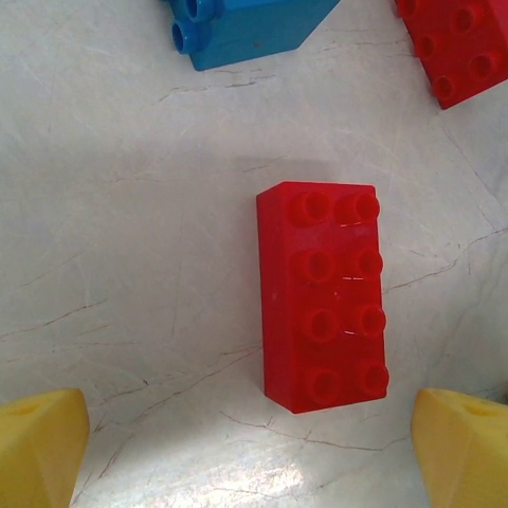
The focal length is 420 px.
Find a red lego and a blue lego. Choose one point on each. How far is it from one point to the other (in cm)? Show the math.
Red lego: pixel (318, 228), depth ≈ 11.7 cm
Blue lego: pixel (221, 32), depth ≈ 10.8 cm
Offset in the image plane ≈ 5.7 cm
Depth offset = 11.7 − 10.8 = 0.9 cm
Straight-line distance = √(offset in the image plane² + depth offset²) = √(5.7² + 0.9²) = 5.8 cm
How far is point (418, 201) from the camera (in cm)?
15.5
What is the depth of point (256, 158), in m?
0.133
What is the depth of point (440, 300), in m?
0.156
